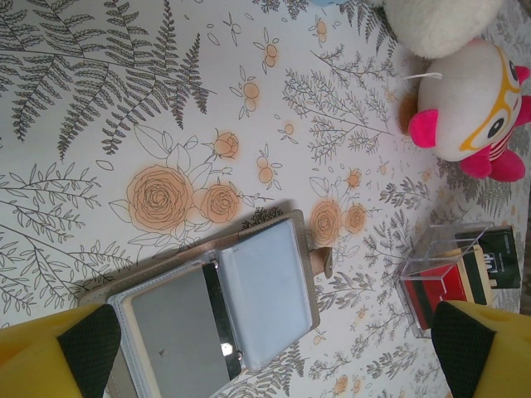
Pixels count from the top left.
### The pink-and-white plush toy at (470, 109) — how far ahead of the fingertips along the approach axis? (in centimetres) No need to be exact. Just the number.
24

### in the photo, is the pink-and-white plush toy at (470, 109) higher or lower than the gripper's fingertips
higher

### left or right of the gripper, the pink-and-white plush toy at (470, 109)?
right

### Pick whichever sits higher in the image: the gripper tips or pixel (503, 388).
the gripper tips

